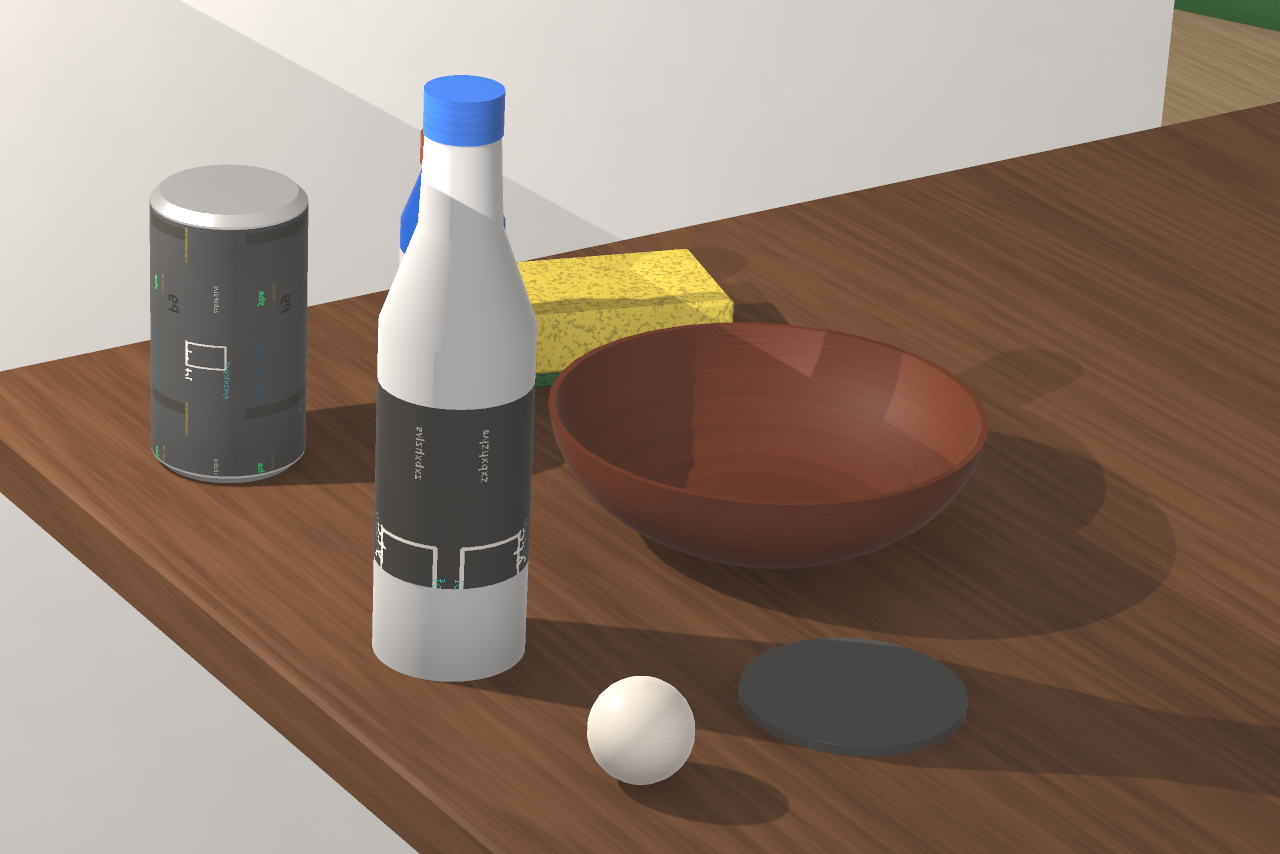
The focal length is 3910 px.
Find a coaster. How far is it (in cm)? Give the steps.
Position in the image: (853, 696)
Opposite edges: (739, 690), (967, 702)
Size in pixels = √((967 - 739)² + (702 - 690)²) = 228 px
Real size ≈ 8.8 cm
Distance = focal length · real size / size in pixels = 3910 · 8.8 / 228 = 150.9 cm
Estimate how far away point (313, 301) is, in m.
2.19
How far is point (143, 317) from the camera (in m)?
2.13
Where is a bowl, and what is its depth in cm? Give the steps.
Position in the image: (766, 440)
Opposite edges: (554, 432), (978, 459)
Size in pixels = √((978 - 554)² + (459 - 432)²) = 425 px
Real size ≈ 17.3 cm
Distance = focal length · real size / size in pixels = 3910 · 17.3 / 425 = 159.2 cm
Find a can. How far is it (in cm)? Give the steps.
Position in the image: (228, 322)
Opposite edges: (229, 165), (229, 482)
Size in pixels = 482 - 165 = 317 px
Real size ≈ 13.4 cm
Distance = focal length · real size / size in pixels = 3910 · 13.4 / 317 = 165.3 cm
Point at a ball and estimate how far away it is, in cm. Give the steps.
Position in the image: (641, 730)
Opposite edges: (641, 676), (641, 784)
Size in pixels = 784 - 676 = 108 px
Real size ≈ 3.9 cm
Distance = focal length · real size / size in pixels = 3910 · 3.9 / 108 = 141.2 cm
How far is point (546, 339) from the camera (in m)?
1.75
